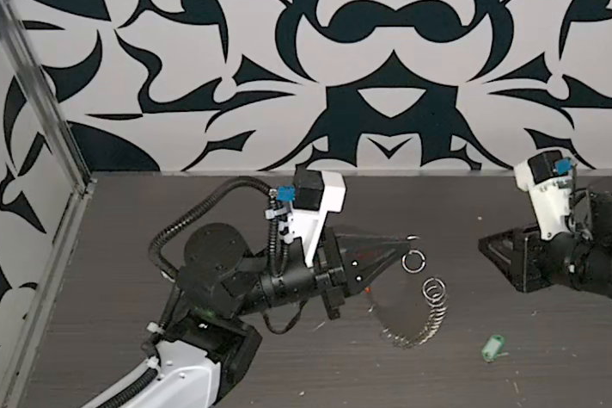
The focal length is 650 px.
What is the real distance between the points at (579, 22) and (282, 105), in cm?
51.9
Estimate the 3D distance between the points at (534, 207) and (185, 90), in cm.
71.1
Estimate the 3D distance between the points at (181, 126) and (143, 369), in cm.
72.9
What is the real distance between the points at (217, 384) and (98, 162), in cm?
83.0
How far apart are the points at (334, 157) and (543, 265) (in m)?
0.656
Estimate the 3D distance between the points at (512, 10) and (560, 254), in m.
0.528
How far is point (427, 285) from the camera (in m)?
0.697
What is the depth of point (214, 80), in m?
1.137
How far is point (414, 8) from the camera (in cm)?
102.8
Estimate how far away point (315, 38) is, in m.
1.070
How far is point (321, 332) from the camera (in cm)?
102.7
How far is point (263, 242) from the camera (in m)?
0.621
